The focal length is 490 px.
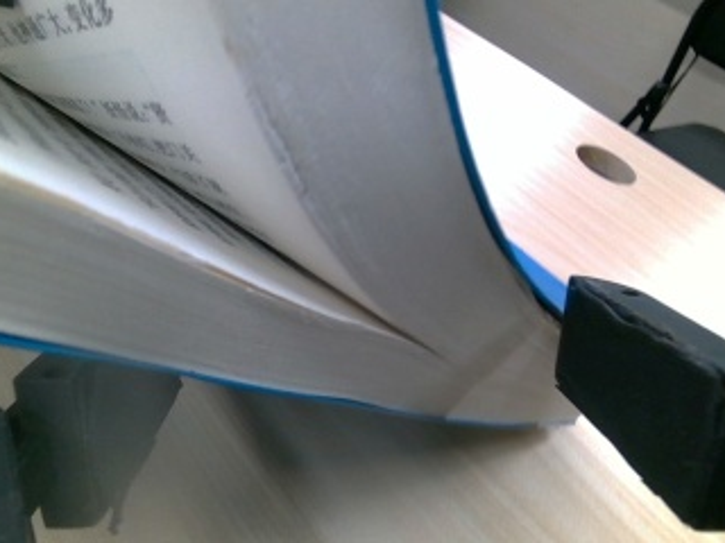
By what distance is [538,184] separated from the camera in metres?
0.35

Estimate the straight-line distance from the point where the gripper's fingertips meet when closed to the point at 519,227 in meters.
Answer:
0.22

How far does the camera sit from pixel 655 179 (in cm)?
40.9

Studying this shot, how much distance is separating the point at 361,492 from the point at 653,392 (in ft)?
0.40

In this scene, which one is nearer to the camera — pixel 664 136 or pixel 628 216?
pixel 628 216

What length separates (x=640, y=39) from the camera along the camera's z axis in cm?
139.0

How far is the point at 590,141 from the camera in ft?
1.39

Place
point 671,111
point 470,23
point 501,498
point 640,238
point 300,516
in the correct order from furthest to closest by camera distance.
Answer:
point 470,23, point 671,111, point 640,238, point 501,498, point 300,516

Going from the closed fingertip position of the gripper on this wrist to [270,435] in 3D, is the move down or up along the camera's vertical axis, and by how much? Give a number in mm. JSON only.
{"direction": "down", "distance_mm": 53}

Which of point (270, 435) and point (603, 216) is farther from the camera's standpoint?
point (603, 216)

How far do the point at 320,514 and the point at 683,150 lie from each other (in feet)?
4.00

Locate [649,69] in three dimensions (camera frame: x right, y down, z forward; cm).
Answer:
(78.2, -55.7, 140.6)

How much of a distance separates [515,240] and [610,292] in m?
0.22

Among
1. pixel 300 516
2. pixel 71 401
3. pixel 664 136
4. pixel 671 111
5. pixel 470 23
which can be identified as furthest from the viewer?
pixel 470 23

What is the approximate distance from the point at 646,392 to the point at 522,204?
0.872 feet

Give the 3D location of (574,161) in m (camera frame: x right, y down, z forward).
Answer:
(0.161, -0.084, 0.389)

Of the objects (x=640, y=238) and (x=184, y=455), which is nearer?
(x=184, y=455)

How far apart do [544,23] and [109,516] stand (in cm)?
172.6

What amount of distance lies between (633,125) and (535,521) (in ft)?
3.96

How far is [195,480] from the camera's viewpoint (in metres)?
0.16

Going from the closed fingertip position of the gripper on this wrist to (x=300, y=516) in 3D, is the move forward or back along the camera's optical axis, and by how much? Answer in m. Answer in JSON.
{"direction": "forward", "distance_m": 0.048}

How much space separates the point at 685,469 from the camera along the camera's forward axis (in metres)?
0.07

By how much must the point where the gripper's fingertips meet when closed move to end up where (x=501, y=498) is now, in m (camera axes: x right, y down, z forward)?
(0.052, 0.078, 0.075)

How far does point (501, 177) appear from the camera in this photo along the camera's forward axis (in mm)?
342

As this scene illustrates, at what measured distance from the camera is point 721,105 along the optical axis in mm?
1300

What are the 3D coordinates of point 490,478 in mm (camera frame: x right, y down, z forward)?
(48, 79, 191)

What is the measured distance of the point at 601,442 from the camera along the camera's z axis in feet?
0.72
